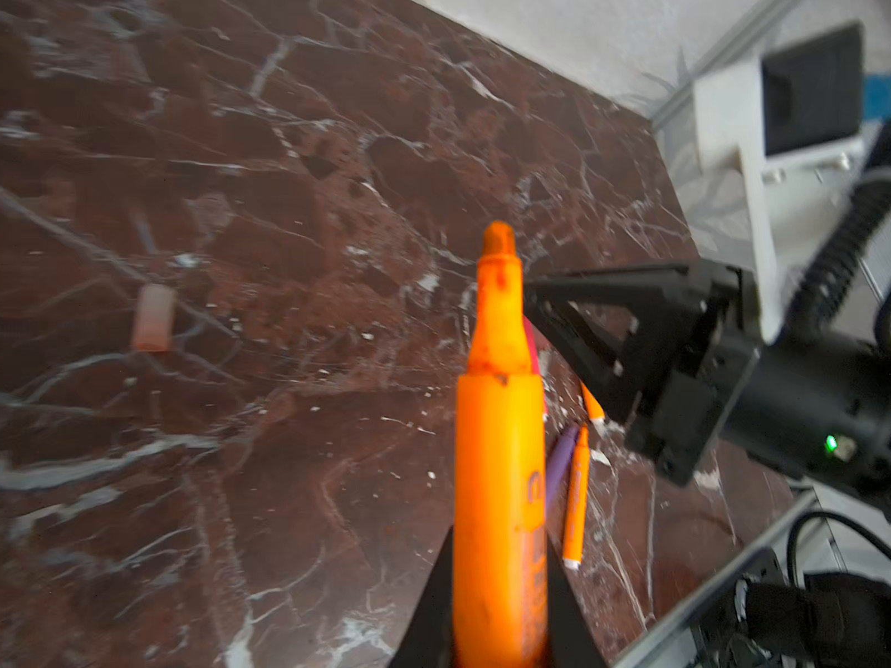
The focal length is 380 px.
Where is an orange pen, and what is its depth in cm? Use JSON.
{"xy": [497, 416], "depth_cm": 5.7}
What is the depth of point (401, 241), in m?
0.346
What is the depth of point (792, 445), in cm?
14.1
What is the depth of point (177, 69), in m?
0.287
